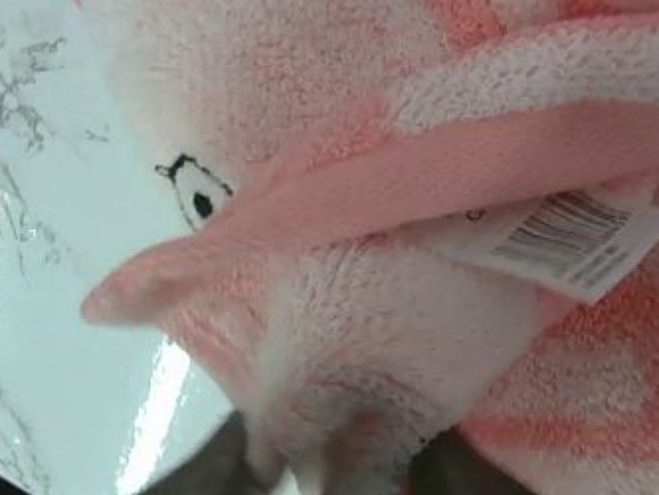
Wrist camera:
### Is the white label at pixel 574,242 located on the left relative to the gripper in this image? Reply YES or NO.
NO

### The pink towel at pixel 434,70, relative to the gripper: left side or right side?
right

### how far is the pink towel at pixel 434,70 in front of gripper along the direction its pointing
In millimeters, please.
20 mm

